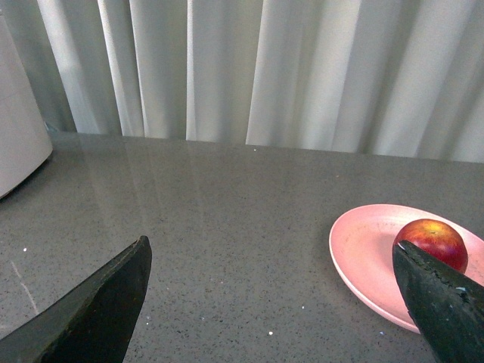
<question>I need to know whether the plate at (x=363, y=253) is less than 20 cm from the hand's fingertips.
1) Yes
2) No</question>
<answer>2) No</answer>
